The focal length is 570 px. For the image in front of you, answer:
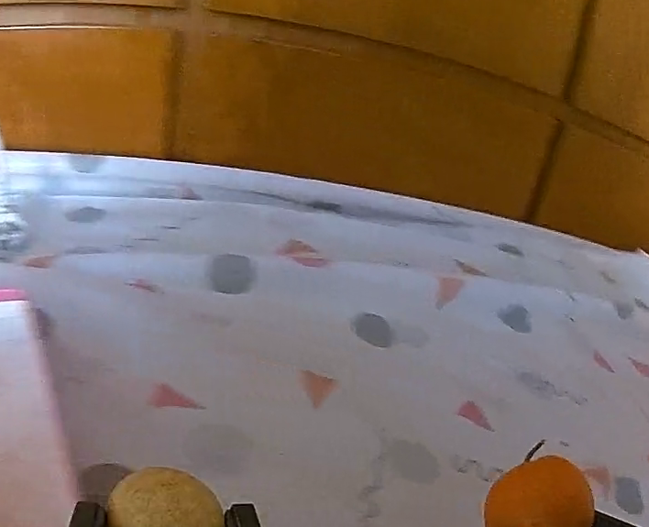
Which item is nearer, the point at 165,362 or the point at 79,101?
the point at 165,362

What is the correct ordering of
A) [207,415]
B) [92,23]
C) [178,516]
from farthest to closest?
[92,23]
[207,415]
[178,516]

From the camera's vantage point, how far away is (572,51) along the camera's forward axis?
0.530 m

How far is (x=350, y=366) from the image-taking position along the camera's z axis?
1.091ft

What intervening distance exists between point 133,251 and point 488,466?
0.255 metres

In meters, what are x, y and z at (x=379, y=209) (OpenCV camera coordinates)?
(0.053, -0.052, 0.537)

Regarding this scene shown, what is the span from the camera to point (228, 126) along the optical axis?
48.9cm

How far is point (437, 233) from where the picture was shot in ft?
1.768

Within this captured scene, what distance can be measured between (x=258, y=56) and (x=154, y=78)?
9.1 centimetres

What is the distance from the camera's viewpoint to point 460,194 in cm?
57.8

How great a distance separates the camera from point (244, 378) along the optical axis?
0.958 ft

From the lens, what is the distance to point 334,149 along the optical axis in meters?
0.523

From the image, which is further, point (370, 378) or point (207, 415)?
point (370, 378)

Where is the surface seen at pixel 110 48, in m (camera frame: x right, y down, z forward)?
(-0.165, -0.188, 0.426)

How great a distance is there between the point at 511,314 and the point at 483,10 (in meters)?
0.282

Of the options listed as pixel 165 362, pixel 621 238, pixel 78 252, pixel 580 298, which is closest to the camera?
pixel 165 362

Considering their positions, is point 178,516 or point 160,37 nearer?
point 178,516

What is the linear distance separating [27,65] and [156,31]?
0.113m

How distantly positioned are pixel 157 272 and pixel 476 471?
226 millimetres

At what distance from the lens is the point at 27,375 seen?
0.783 ft

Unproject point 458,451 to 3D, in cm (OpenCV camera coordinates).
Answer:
(7.8, 9.9, 29.5)

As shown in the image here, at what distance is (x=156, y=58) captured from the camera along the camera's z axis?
443 millimetres

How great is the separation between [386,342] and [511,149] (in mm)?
311
